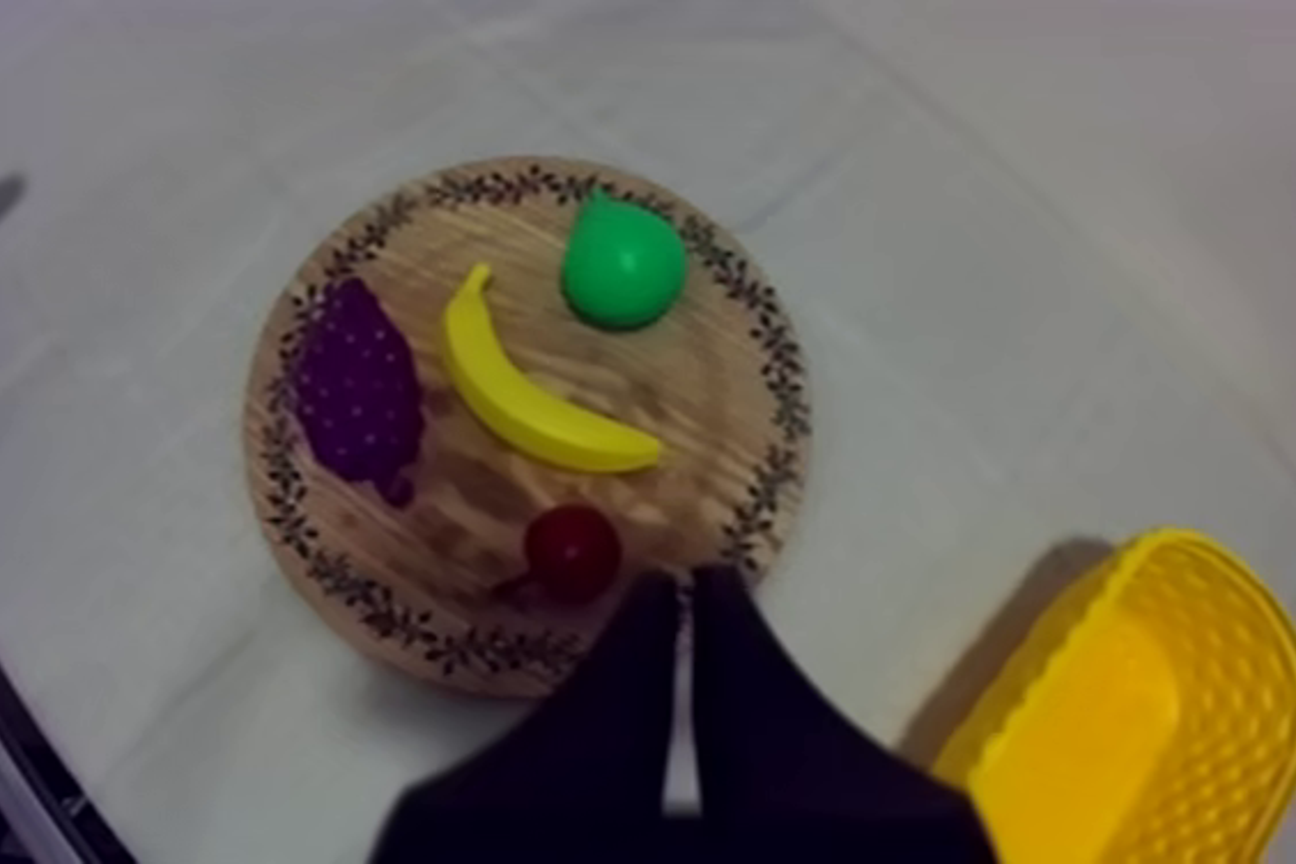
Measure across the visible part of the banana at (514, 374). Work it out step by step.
Real size ≈ 12.1 cm
Edge pixels: (448, 306), (610, 472)
Size in pixels = √((610 - 448)² + (472 - 306)²) = 232 px
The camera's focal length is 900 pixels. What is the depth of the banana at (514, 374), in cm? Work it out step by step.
Depth = focal length · real size / size in pixels = 900 · 12.1 / 232 = 46.9 cm
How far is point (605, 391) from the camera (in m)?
0.47
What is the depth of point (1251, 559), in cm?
52.8
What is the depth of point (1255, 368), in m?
0.54
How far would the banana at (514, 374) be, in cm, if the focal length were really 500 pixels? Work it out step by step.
Depth = focal length · real size / size in pixels = 500 · 12.1 / 232 = 26.1 cm
